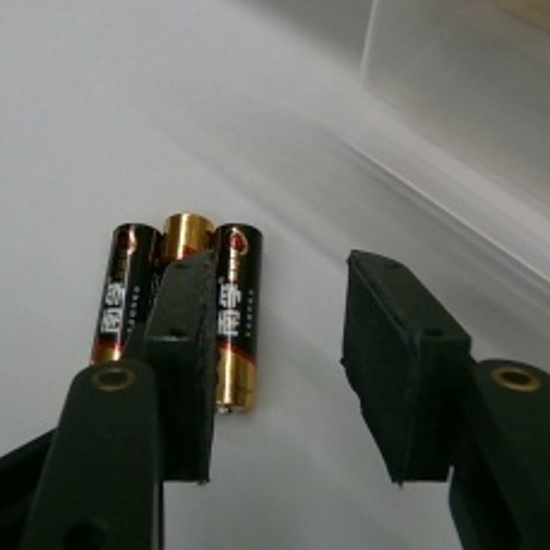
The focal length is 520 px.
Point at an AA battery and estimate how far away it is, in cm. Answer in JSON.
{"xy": [236, 238], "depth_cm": 14.5}
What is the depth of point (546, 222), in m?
0.150
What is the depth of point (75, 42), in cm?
19.1
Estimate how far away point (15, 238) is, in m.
0.159
